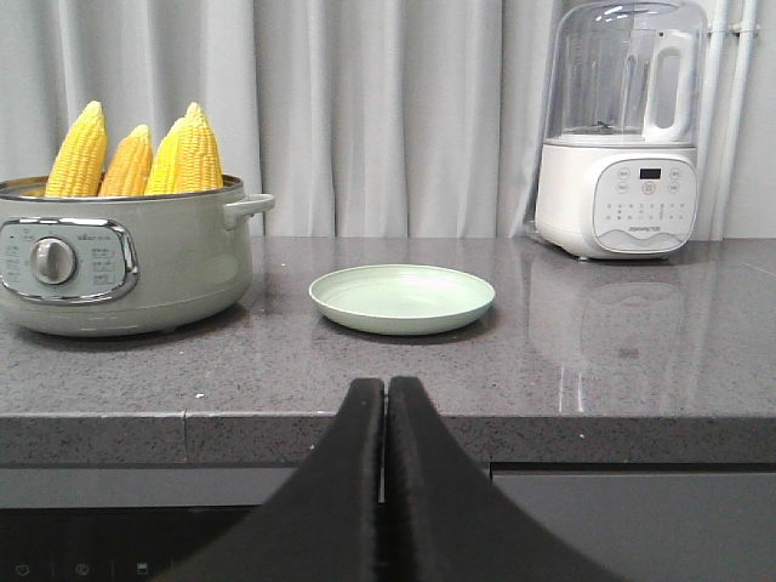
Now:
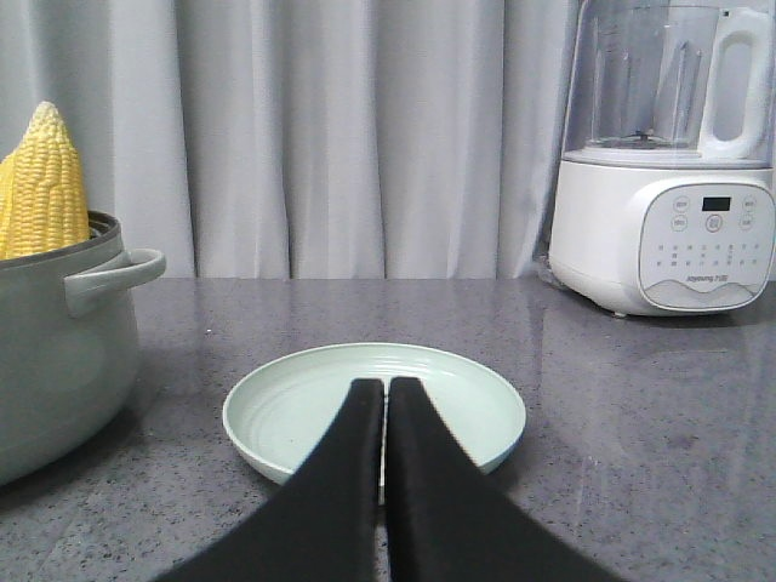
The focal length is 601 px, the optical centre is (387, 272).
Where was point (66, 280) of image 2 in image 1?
[224, 206]
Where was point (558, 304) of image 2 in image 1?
[541, 255]
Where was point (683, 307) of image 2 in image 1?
[627, 250]
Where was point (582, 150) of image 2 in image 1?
[558, 137]
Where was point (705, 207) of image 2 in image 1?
[641, 176]
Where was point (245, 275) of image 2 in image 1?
[301, 234]
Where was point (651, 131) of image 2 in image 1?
[612, 122]
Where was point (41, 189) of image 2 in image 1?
[197, 157]
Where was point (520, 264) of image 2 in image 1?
[514, 227]
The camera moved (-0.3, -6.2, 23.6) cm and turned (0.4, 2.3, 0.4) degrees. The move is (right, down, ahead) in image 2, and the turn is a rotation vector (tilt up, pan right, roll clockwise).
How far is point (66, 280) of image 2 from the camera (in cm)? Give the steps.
In image 1: (224, 206)
Lens distortion: small
With the camera's turn undone = (224, 206) rotated by (-0.4, -2.3, -0.4) degrees = (197, 211)
Shift in x = 197 - 66 = 131 px
Pixels from centre = 197 - 387 = -190 px
Depth = (focal length * move right - pixels from centre * move ahead) / shift = (601 * (-0.3) - (-190) * 23.6) / 131 = (-180.3 - (-4484)) / 131 = 4303.7 / 131 = 32.9 cm
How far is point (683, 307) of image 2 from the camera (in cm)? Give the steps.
In image 1: (627, 250)
Lens distortion: small
With the camera's turn undone = (627, 250) rotated by (-0.4, -2.3, -0.4) degrees = (599, 253)
Shift in x = 599 - 683 = -84 px
Pixels from centre = 599 - 387 = 212 px
Depth = (focal length * move right - pixels from centre * move ahead) / shift = (601 * (-0.3) - 212 * 23.6) / (-84) = (-180.3 - 5003.2) / (-84) = -5183.5 / (-84) = 61.7 cm
